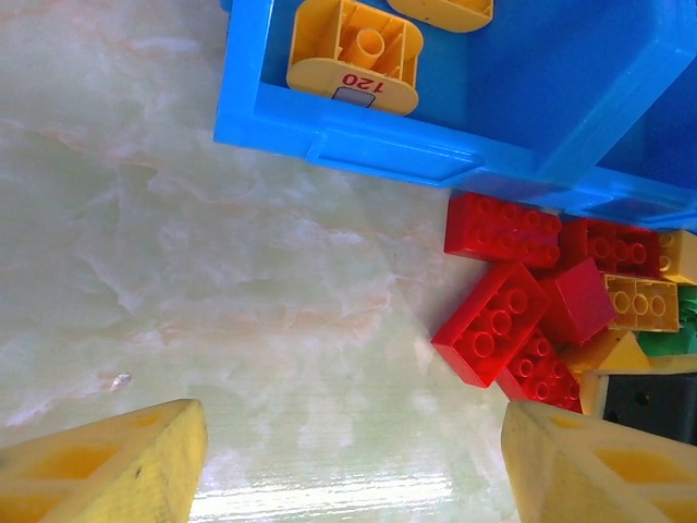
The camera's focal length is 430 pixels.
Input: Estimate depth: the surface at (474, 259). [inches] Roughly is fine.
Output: It's roughly 10 inches from the lens.
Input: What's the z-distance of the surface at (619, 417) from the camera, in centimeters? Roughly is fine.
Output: Roughly 19 centimeters.
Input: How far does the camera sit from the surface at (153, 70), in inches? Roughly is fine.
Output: The camera is 8 inches from the surface at (153, 70).
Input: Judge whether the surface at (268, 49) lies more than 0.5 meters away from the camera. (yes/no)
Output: No.
